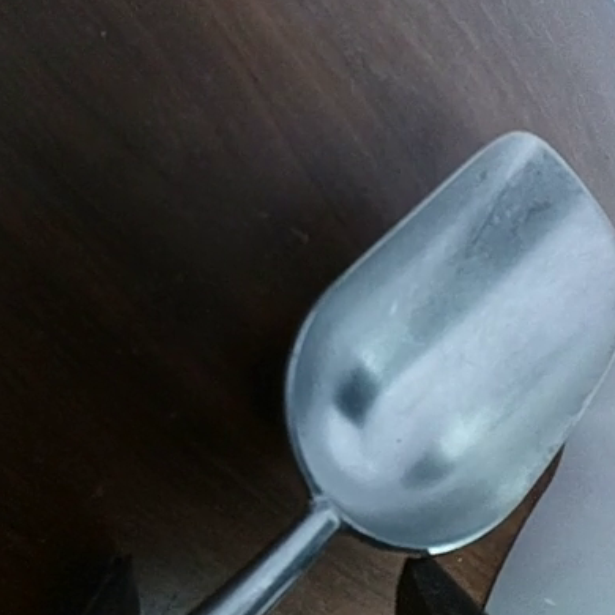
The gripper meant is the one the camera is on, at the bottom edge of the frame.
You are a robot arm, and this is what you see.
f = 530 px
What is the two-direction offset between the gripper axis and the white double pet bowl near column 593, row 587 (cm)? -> It's 11.4 centimeters to the right and 6.1 centimeters down.
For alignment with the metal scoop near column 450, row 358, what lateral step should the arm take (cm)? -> 3.3 centimeters to the right, roughly.
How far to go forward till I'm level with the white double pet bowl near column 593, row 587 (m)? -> Still 0.030 meters.
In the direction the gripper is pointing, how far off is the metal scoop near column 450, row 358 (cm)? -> 1.8 centimeters ahead.
